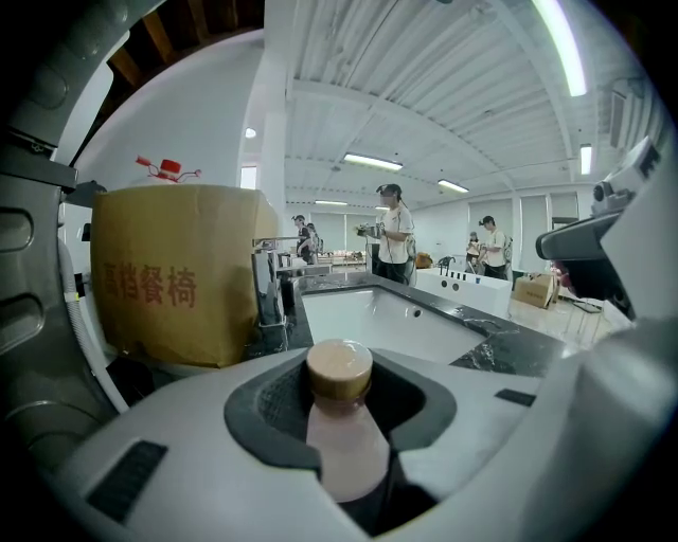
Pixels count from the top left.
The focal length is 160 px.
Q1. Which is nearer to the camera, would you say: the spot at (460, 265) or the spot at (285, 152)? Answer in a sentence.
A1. When the spot at (460, 265) and the spot at (285, 152) are compared by distance to the camera, the closer is the spot at (285, 152).

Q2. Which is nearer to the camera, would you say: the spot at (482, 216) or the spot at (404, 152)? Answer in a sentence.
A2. When the spot at (482, 216) and the spot at (404, 152) are compared by distance to the camera, the closer is the spot at (404, 152).

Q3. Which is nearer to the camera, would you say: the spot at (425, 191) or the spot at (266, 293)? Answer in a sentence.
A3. When the spot at (425, 191) and the spot at (266, 293) are compared by distance to the camera, the closer is the spot at (266, 293).

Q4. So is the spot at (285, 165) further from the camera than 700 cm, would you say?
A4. No

